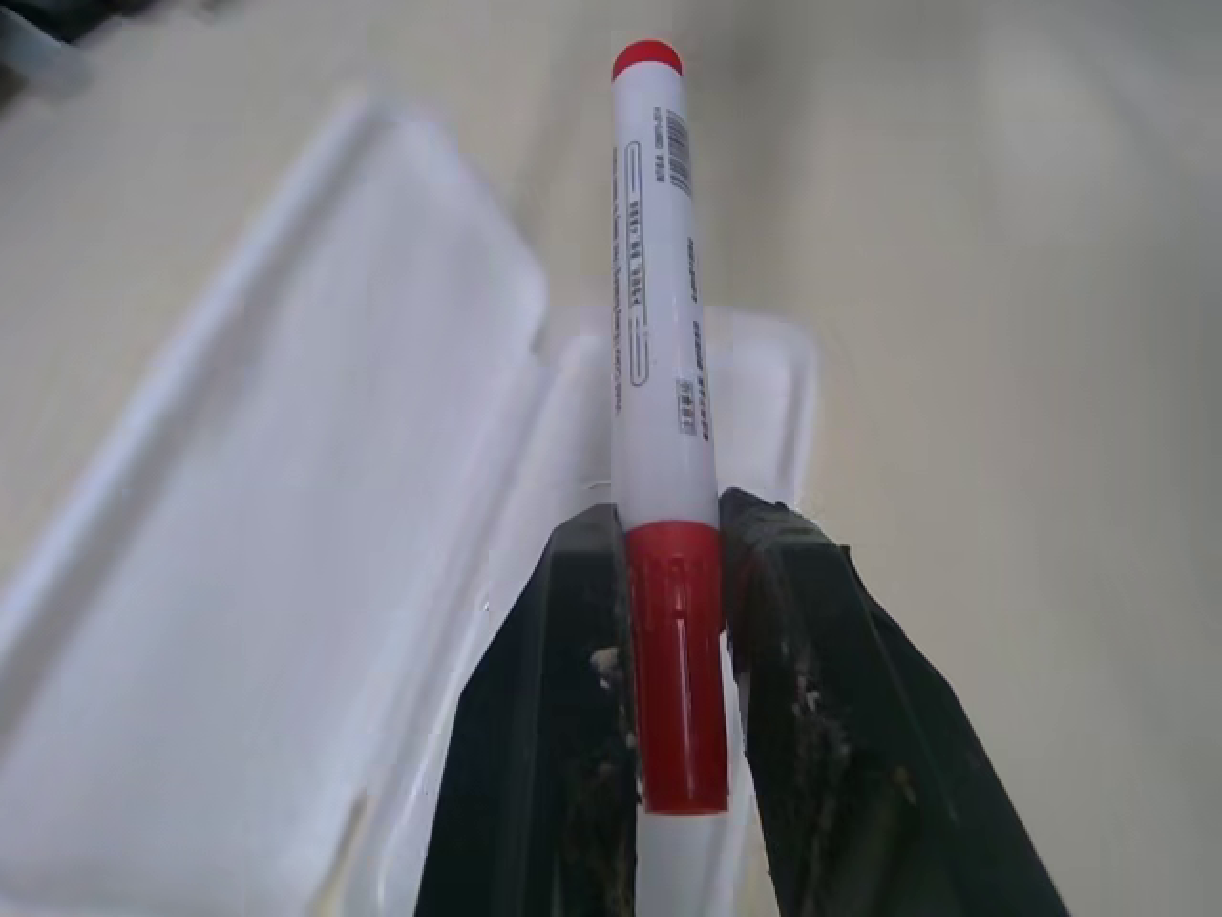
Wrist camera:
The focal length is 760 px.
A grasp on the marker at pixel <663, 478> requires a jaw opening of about 1.4 cm.
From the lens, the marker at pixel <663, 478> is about 9.9 cm away.
